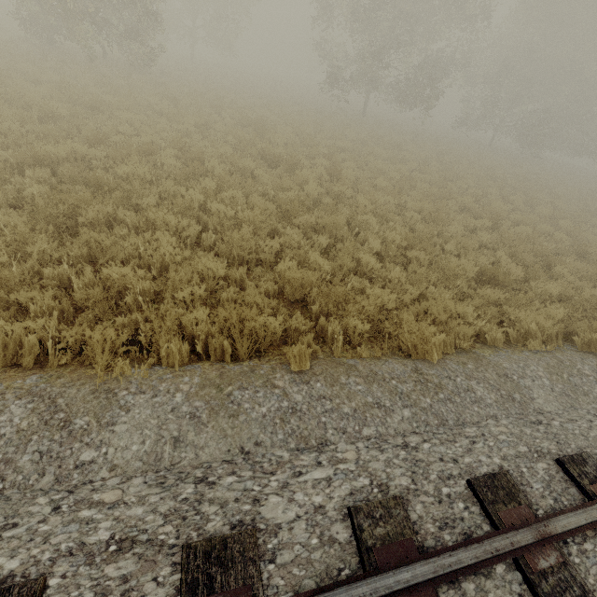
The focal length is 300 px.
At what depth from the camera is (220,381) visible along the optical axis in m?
3.23

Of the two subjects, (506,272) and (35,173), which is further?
(506,272)

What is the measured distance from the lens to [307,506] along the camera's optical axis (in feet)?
7.61

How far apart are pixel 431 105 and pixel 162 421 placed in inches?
1211

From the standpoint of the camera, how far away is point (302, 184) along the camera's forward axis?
915 centimetres

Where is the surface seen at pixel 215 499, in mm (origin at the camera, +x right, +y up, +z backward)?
(-621, -1513, -2246)

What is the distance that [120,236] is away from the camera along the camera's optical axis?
5371mm

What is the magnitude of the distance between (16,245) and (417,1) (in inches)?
1312

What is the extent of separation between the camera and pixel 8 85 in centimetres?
1039

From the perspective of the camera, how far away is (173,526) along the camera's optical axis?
205 cm

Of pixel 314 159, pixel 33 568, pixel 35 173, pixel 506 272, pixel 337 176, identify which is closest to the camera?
pixel 33 568

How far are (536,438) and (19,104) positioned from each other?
1443 cm

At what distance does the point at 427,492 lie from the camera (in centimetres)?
262

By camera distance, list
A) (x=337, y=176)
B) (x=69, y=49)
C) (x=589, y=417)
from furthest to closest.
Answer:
(x=69, y=49), (x=337, y=176), (x=589, y=417)

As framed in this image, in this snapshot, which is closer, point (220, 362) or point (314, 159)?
point (220, 362)

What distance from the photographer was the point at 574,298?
702 centimetres

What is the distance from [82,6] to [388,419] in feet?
77.2

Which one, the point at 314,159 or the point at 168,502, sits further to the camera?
the point at 314,159

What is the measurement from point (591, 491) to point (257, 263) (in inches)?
215

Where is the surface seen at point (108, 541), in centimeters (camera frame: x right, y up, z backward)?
(-123, -157, -193)

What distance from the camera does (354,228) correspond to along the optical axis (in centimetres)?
816

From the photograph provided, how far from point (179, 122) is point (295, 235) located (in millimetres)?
8837

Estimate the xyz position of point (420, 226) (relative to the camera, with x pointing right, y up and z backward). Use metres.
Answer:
(3.49, 2.07, -8.55)
